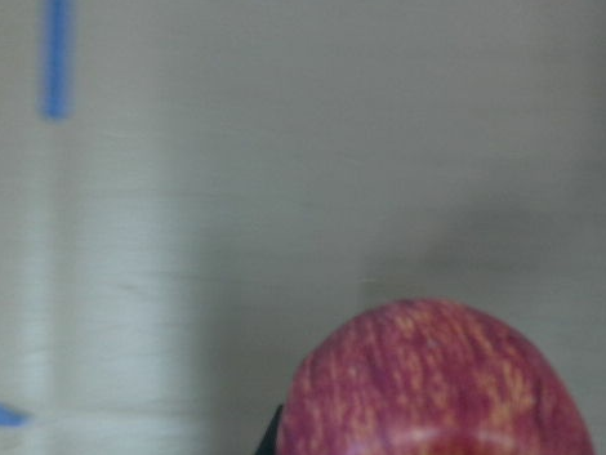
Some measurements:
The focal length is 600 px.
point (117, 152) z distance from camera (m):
0.243
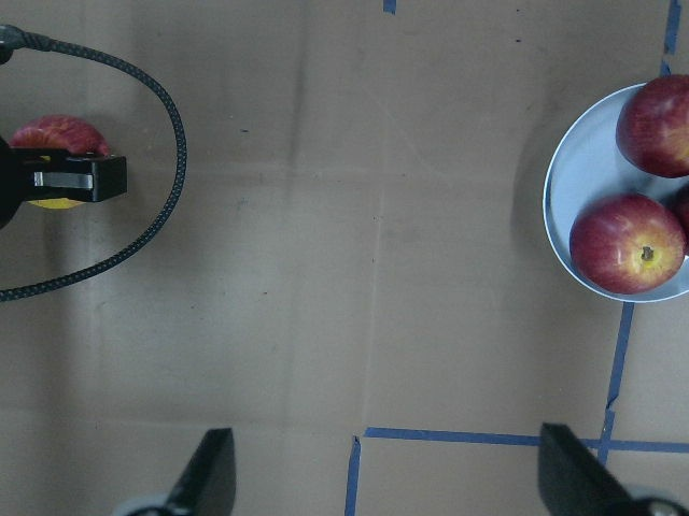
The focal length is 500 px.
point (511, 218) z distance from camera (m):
0.434
